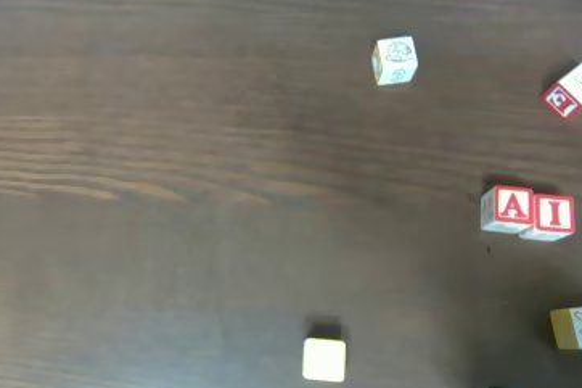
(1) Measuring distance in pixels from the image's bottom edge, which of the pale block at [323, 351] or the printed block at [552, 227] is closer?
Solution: The pale block
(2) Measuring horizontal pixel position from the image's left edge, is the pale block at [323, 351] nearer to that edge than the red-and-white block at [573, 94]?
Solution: Yes
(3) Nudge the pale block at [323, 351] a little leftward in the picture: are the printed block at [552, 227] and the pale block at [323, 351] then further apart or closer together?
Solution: Further apart
